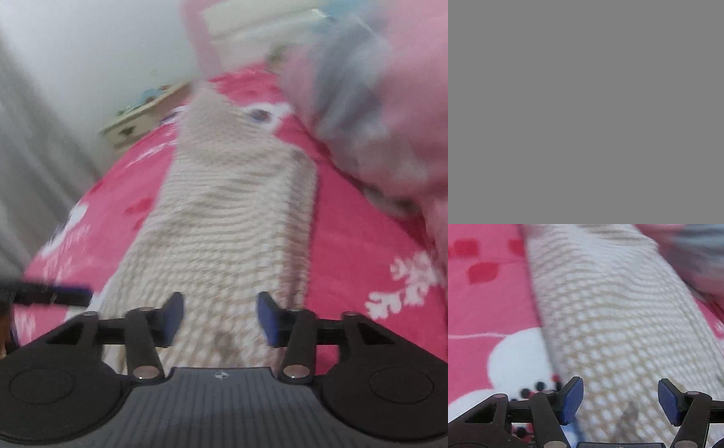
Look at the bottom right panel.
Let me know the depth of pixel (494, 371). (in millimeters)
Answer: 182mm.
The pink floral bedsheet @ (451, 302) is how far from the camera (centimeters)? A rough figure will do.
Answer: 20cm.
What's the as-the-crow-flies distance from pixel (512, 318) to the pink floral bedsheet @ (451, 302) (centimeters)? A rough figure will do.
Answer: 7cm.
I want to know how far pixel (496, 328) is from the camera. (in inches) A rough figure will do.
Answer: 8in.
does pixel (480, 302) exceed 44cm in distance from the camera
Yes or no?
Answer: No.
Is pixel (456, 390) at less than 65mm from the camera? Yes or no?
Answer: No.
